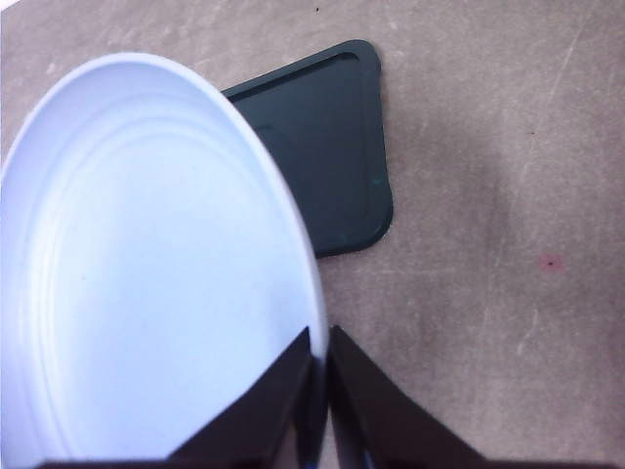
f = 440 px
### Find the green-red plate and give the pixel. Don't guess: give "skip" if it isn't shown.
skip

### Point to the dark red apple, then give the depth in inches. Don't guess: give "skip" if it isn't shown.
skip

### Point to a plate, then give the depth in inches. Don't guess: give "skip" if it isn't shown.
(146, 292), 7.3 inches

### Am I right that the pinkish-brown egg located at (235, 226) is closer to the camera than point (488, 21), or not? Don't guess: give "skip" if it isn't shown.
skip

### At what distance from the camera does point (77, 442) appear?
Looking through the camera, point (77, 442) is about 7.6 inches away.

